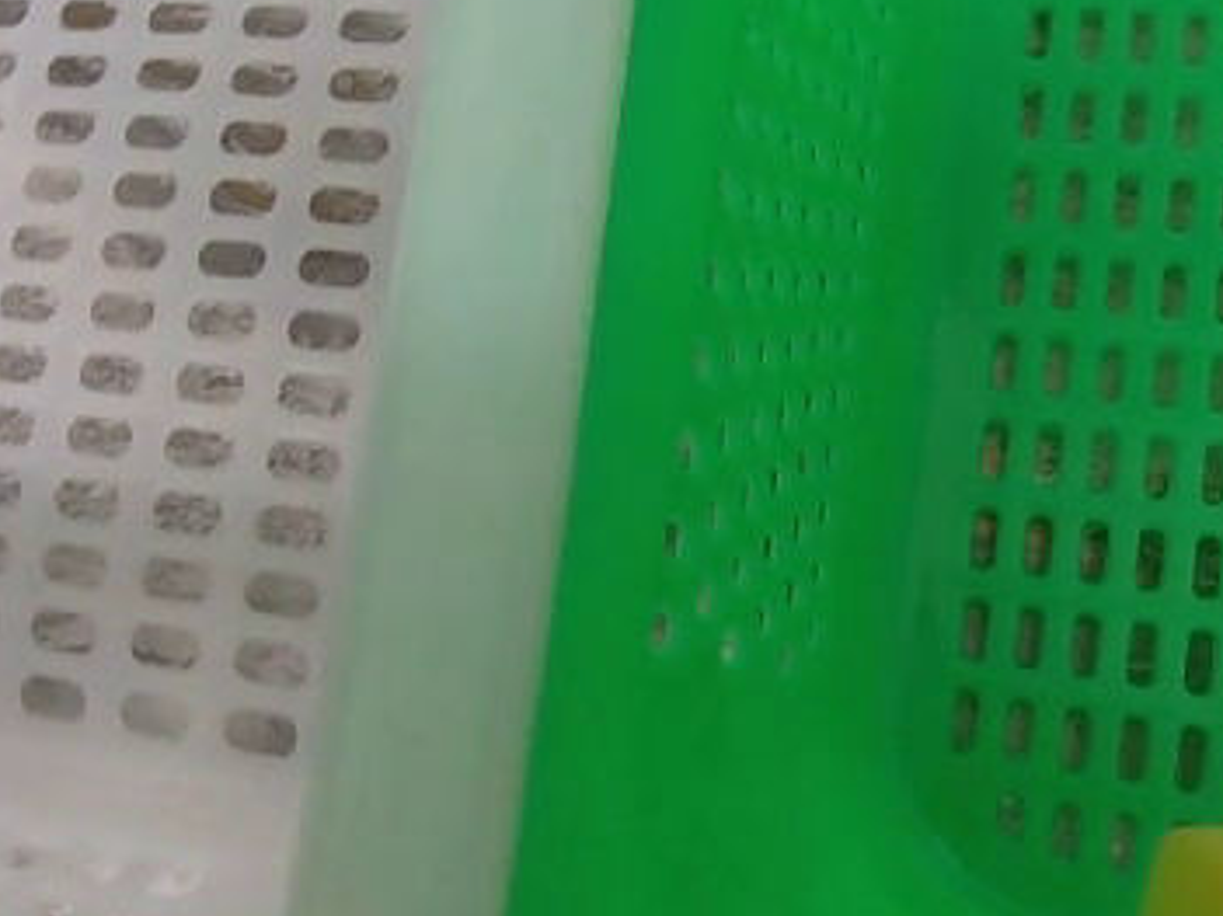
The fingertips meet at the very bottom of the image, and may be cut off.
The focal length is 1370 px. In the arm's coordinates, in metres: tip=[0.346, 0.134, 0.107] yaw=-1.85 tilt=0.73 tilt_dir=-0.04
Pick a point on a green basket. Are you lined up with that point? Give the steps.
Green basket: pixel (1095, 426)
Where the gripper would land if lowered straight down: (514, 906)
Offset right in the image ≈ 0.059 m
Offset up in the image ≈ 0.049 m
Image right, in the arm's axes = (cos(yaw), sin(yaw)) = (cos(-1.85), sin(-1.85)) = (-0.276, -0.961)
Image up, in the arm's axes = (-sin(yaw), cos(yaw)) = (0.961, -0.276)
Move = offset right · image right + offset up · image up = 0.059 · (-0.276, -0.961) + 0.049 · (0.961, -0.276) = (0.031, -0.070) m
Goal = tip + move = (0.346, 0.134) + (0.031, -0.070) = (0.377, 0.064) m
Length of the move = √(0.031² + (-0.070)²) = 0.077 m
Lined up (within 0.02 m)? 0.077 ≥ 0.02, so no
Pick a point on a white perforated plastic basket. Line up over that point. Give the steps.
White perforated plastic basket: pixel (1, 26)
Where the gripper would land if lowered straight down: (514, 906)
Offset right in the image ≈ -0.098 m
Offset up in the image ≈ 0.124 m
Image right, in the arm's axes = (cos(yaw), sin(yaw)) = (cos(-1.85), sin(-1.85)) = (-0.276, -0.961)
Image up, in the arm's axes = (-sin(yaw), cos(yaw)) = (0.961, -0.276)
Move = offset right · image right + offset up · image up = -0.098 · (-0.276, -0.961) + 0.124 · (0.961, -0.276) = (0.146, 0.060) m
Goal = tip + move = (0.346, 0.134) + (0.146, 0.060) = (0.492, 0.194) m
Length of the move = √(0.146² + 0.060²) = 0.158 m
Lined up before moving (within 0.02 m)? 0.158 ≥ 0.02, so no
